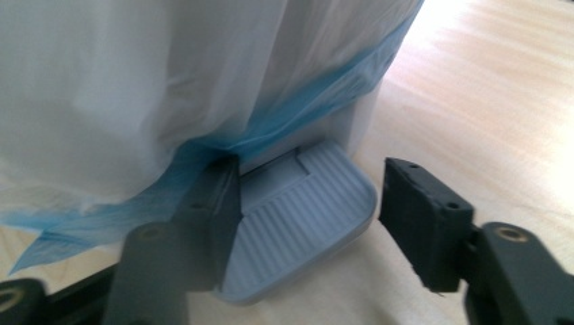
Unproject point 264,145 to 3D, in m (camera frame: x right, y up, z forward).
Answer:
(-0.007, 0.006, 0.101)

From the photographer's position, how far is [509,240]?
63mm

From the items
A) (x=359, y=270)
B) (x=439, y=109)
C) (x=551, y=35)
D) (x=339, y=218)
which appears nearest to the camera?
(x=339, y=218)

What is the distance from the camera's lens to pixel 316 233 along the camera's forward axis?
0.095 metres

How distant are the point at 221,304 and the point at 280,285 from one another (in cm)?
3.2

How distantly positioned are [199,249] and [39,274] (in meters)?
0.082

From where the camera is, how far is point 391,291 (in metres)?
0.115

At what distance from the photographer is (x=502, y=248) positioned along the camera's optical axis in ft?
0.198

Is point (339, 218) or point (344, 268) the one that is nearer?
point (339, 218)

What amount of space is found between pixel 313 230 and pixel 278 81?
0.050m

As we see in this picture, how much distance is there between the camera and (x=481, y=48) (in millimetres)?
197

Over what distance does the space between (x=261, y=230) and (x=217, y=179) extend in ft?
0.084

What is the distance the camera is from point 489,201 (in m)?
0.134

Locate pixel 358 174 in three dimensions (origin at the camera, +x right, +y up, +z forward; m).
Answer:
(0.027, -0.005, 0.112)

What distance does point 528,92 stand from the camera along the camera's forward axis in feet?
0.562

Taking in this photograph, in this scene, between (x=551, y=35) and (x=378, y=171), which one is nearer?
(x=378, y=171)

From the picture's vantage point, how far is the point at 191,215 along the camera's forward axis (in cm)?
6.9
